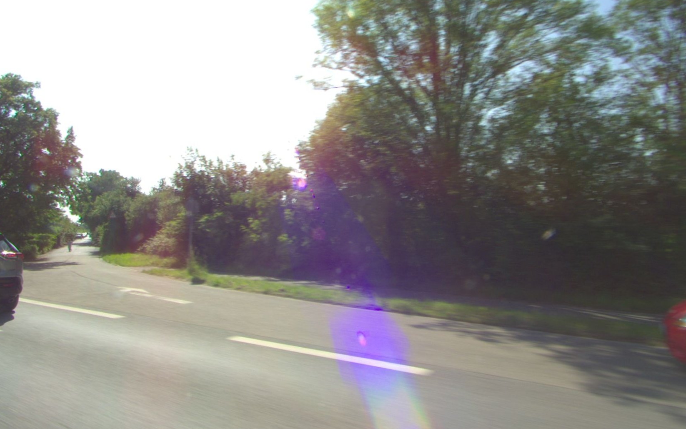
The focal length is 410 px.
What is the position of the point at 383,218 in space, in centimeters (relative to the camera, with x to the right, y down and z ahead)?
(148, 16, 1512)

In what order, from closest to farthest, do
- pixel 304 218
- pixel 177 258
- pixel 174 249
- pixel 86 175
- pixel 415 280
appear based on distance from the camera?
pixel 415 280 → pixel 304 218 → pixel 177 258 → pixel 174 249 → pixel 86 175

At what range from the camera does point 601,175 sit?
13.8m

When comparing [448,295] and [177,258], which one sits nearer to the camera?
[448,295]

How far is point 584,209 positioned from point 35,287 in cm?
1379

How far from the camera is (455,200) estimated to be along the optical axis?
13.7 m

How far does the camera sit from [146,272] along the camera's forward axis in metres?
17.8

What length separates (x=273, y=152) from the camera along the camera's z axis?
1835 cm

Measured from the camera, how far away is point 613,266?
11.3m

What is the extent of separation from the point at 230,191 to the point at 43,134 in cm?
1681

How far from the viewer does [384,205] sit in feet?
49.9

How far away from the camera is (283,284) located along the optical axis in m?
13.0

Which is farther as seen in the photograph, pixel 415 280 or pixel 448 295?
pixel 415 280

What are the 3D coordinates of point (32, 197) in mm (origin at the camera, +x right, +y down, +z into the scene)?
(-23914, -1232, 30574)

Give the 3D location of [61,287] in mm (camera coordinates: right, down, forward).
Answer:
(-8753, 2153, 12235)

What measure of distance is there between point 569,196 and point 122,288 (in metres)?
15.1

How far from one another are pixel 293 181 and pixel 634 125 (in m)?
14.6

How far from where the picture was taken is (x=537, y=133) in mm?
14972

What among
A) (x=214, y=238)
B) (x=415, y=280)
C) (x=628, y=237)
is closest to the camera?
(x=628, y=237)

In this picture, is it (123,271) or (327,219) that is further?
(123,271)

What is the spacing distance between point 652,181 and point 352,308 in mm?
9052

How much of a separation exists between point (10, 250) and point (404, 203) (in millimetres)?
11104

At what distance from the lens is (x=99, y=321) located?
7292 millimetres
